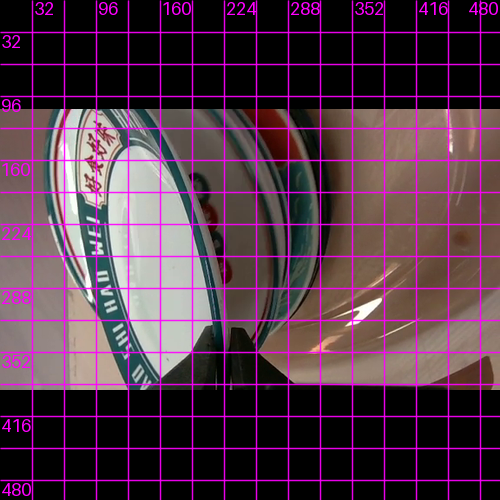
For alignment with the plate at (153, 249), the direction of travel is left.
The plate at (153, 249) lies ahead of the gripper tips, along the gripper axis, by 63 millimetres.
